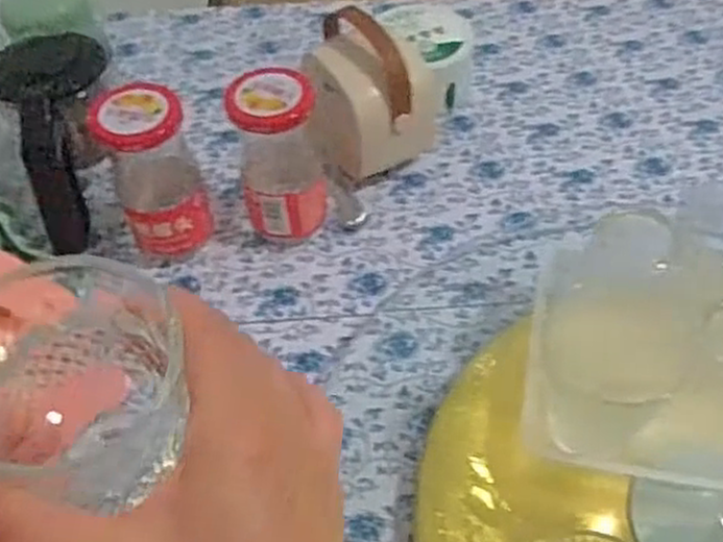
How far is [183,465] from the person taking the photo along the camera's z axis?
22.1 centimetres

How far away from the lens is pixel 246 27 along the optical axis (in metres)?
0.788

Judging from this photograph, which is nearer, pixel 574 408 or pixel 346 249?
pixel 574 408

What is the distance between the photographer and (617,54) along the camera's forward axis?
0.748 metres

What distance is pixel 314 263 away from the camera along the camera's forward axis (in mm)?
593

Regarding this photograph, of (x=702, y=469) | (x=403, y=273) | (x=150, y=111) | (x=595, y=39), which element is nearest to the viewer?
(x=702, y=469)

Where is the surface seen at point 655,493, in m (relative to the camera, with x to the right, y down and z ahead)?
(0.166, 0.126, 0.442)

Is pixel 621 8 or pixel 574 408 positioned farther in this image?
pixel 621 8

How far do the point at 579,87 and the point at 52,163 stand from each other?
1.475ft

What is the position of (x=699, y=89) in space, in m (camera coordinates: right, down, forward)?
(0.304, -0.164, 0.709)

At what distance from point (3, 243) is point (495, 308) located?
339mm

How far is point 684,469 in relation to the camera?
438mm

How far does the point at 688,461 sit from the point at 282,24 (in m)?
0.557

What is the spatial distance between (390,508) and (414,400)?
0.074m

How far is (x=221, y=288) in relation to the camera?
0.579 meters

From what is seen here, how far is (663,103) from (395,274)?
1.011 ft

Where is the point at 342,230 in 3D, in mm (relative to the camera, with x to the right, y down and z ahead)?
(-14, -31, 612)

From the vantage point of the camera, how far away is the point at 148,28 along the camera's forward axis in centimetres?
78.9

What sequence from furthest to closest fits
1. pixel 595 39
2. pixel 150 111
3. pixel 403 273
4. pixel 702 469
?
pixel 595 39 > pixel 403 273 > pixel 150 111 > pixel 702 469

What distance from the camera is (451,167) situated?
0.651 metres

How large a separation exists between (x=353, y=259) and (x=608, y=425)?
229 millimetres

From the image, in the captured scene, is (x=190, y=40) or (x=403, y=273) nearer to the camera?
(x=403, y=273)

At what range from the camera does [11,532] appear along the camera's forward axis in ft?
0.717
